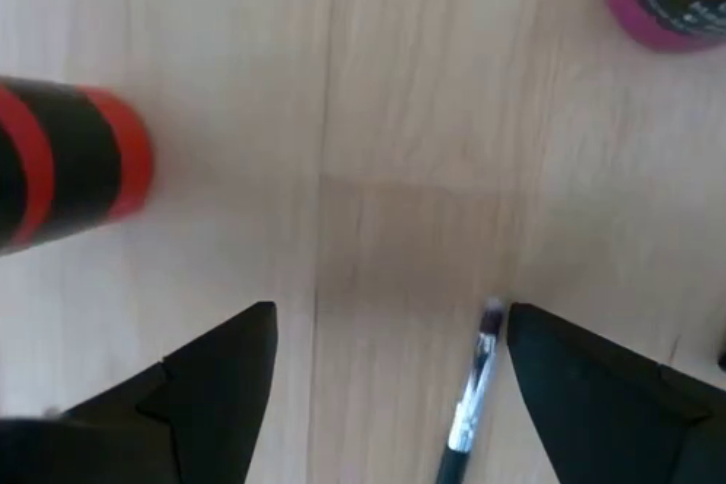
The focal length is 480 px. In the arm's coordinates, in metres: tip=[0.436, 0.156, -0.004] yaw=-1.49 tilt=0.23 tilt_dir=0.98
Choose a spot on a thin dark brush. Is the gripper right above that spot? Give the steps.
Thin dark brush: pixel (467, 413)
Going straight down, the gripper lands at: (401, 314)
Offset right in the image ≈ 0.017 m
Offset up in the image ≈ -0.024 m
Image right, in the arm's axes = (cos(yaw), sin(yaw)) = (cos(-1.49), sin(-1.49)) = (0.081, -0.997)
Image up, in the arm's axes = (-sin(yaw), cos(yaw)) = (0.997, 0.081)
Move = offset right · image right + offset up · image up = 0.017 · (0.081, -0.997) + (-0.024) · (0.997, 0.081) = (-0.023, -0.019) m
Goal = tip + move = (0.436, 0.156) + (-0.023, -0.019) = (0.413, 0.137) m
Length of the move = √((-0.023)² + (-0.019)²) = 0.030 m
Lined up (within 0.02 m)? 0.030 ≥ 0.02, so no
